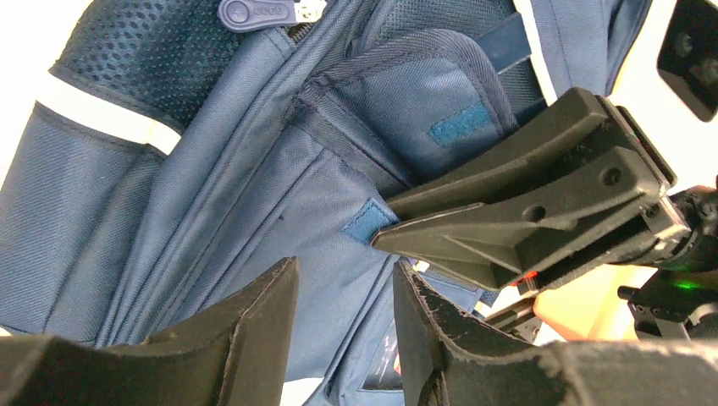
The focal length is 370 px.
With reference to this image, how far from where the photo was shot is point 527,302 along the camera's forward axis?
0.546 meters

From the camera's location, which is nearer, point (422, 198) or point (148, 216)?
point (148, 216)

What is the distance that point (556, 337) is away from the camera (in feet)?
1.753

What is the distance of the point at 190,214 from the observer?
0.157 m

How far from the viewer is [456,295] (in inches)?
12.47

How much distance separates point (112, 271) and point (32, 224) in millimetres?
32

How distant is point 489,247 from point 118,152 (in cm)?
17.5

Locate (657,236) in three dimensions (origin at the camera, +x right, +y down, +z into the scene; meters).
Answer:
(0.125, 0.014, 0.153)

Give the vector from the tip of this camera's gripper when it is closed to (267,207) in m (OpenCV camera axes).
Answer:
(-0.038, -0.023, 0.022)

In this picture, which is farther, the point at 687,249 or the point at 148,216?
the point at 687,249

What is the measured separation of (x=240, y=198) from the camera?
0.562 feet

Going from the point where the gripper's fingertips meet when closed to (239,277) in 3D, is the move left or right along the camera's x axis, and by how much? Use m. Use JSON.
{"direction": "left", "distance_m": 0.053}

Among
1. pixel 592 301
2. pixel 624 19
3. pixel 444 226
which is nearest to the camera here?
pixel 444 226

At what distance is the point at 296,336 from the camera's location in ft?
0.693

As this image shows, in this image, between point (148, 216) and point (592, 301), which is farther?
point (592, 301)

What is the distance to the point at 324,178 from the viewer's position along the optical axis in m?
0.176

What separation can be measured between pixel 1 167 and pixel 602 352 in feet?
0.542

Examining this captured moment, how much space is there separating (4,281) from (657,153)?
0.845 feet

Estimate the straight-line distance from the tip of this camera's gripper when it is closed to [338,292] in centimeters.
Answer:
7.0

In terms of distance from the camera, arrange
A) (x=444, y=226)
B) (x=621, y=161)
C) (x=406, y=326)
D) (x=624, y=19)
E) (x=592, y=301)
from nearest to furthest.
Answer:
(x=406, y=326)
(x=621, y=161)
(x=444, y=226)
(x=624, y=19)
(x=592, y=301)

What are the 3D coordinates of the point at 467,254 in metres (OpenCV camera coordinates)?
(0.057, 0.027, 0.200)

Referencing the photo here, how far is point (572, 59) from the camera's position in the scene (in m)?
0.260

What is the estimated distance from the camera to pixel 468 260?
7.99 inches

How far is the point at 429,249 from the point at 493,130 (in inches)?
2.74

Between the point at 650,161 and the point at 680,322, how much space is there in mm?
122

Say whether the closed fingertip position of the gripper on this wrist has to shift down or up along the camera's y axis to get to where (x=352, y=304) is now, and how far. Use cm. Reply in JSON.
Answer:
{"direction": "down", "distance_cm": 3.7}

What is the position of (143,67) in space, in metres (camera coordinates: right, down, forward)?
(-0.082, -0.051, 0.134)
